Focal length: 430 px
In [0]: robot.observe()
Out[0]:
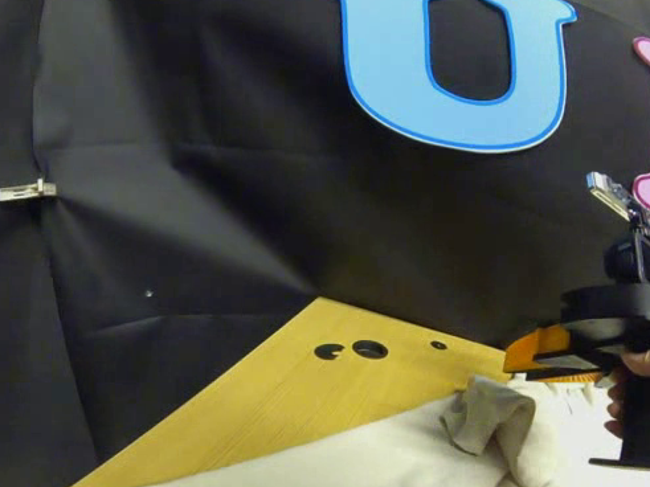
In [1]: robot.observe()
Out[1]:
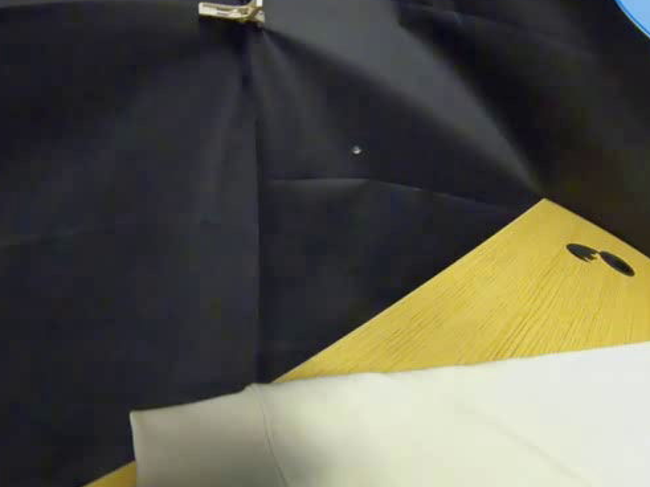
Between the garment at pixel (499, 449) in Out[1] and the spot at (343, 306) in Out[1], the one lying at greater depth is the spot at (343, 306) in Out[1].
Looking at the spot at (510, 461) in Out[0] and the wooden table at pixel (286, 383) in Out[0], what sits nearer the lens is the spot at (510, 461) in Out[0].
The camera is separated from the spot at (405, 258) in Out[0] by 64.9 cm.
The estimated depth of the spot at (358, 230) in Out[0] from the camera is 65.4 cm.
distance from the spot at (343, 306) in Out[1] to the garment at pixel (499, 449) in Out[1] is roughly 50.2 cm
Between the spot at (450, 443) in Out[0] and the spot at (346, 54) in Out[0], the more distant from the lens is the spot at (346, 54) in Out[0].
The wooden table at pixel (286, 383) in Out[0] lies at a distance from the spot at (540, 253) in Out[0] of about 40.8 cm.
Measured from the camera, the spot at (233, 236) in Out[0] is 70.4 cm away.
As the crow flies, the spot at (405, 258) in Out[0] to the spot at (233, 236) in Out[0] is 28.4 cm.
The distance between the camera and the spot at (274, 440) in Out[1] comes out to 17.7 cm.
